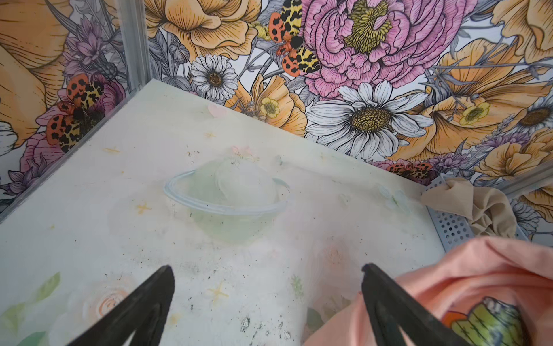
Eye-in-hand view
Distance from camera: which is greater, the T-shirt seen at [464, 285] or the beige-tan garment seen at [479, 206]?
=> Depth comparison of the T-shirt seen at [464, 285] and the beige-tan garment seen at [479, 206]: the farther is the beige-tan garment.
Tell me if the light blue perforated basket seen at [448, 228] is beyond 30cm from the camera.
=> Yep.
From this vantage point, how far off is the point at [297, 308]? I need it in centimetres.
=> The estimated depth of the point at [297, 308] from the camera is 33cm.
